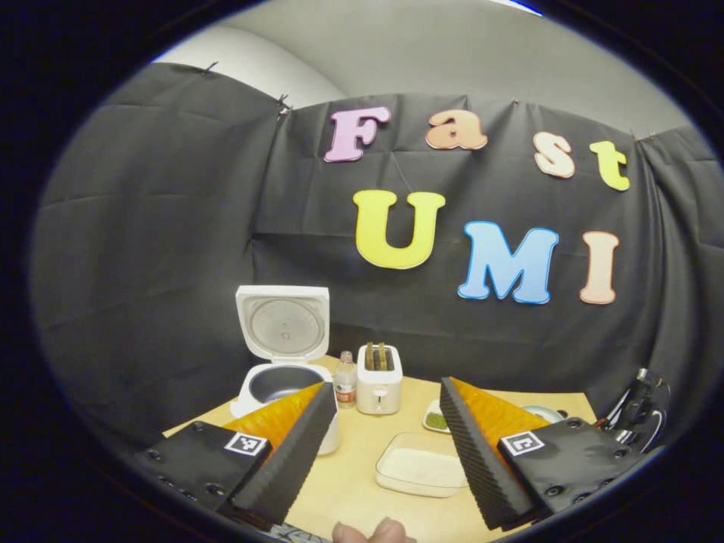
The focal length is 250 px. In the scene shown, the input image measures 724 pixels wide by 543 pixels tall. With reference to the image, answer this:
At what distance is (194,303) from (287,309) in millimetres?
549

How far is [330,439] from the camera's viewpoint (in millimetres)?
456

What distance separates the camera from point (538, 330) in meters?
0.72

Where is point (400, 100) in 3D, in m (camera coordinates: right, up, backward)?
(0.160, 0.970, -0.899)

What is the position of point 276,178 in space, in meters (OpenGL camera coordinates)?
(-0.474, 0.567, -1.156)

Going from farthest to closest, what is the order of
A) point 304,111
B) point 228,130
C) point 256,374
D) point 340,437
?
point 304,111 > point 228,130 > point 256,374 > point 340,437

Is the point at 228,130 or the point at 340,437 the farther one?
the point at 228,130

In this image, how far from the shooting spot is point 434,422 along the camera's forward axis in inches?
23.23

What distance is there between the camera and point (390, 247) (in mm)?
951

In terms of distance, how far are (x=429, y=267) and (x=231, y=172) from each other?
1.06 metres

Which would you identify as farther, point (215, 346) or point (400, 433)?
point (215, 346)

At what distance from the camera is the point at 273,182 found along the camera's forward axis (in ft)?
3.80

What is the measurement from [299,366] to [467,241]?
774 millimetres

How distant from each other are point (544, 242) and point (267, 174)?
54.79 inches

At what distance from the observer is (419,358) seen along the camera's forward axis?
93.6 centimetres

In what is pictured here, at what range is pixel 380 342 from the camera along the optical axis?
0.99 m

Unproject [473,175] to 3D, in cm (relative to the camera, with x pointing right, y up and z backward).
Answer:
(42.6, 43.6, -80.3)

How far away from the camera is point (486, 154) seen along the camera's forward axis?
0.77 metres

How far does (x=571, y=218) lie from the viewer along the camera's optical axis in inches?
25.01

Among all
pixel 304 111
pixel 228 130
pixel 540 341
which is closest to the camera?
pixel 540 341

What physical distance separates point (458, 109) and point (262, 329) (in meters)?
1.26

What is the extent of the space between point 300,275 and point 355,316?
33.6cm

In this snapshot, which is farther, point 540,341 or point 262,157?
point 262,157
